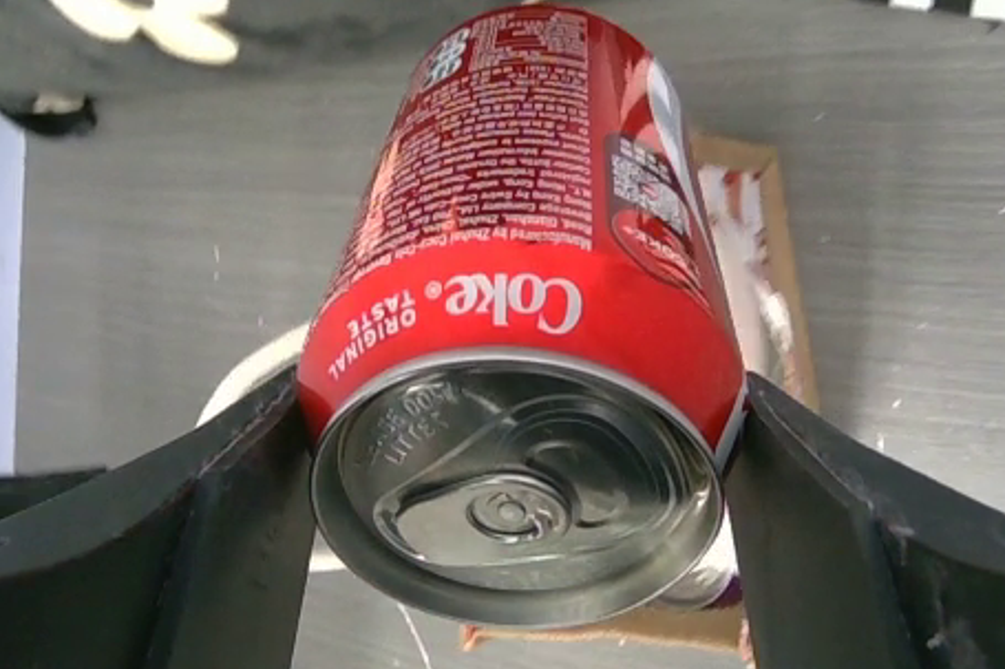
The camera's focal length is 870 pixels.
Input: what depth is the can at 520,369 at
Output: about 4.1 inches
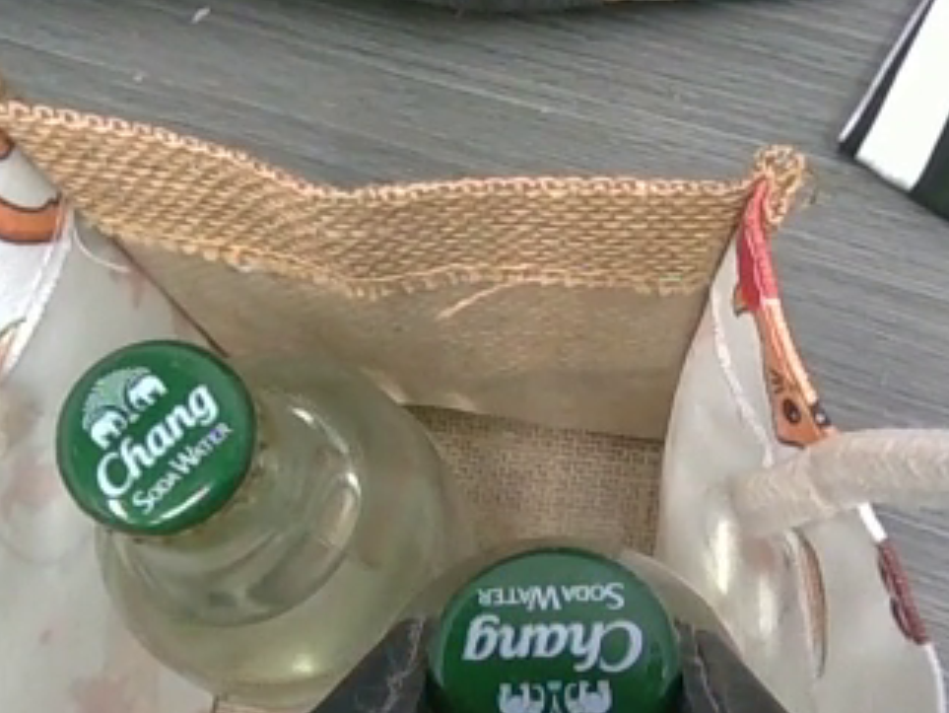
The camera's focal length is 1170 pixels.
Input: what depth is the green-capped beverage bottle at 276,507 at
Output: about 6.6 inches
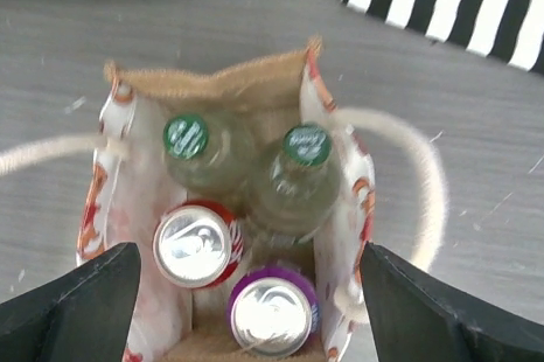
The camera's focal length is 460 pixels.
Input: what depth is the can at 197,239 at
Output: about 12.3 inches
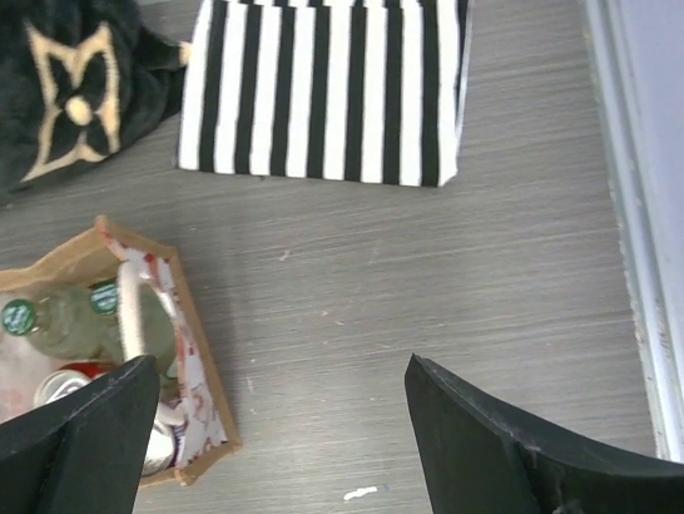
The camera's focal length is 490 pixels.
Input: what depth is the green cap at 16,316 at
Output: about 13.9 inches
